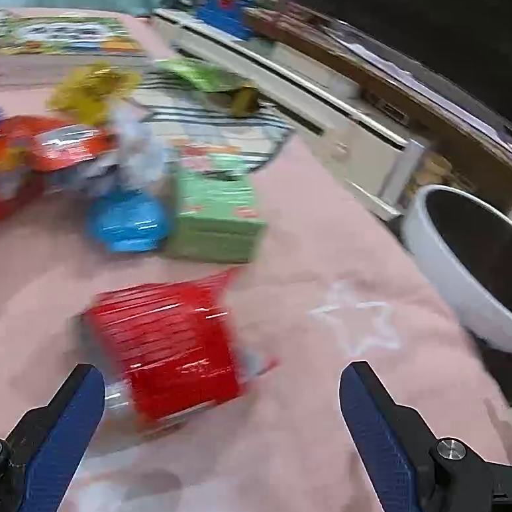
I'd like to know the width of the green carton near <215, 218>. 4.8 centimetres
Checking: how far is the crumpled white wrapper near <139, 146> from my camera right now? 20.7 centimetres
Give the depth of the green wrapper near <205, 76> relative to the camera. 39.2 centimetres
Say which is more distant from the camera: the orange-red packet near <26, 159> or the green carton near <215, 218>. the green carton
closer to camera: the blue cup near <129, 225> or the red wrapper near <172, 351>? the red wrapper
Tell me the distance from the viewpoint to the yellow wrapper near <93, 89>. 27.8 centimetres
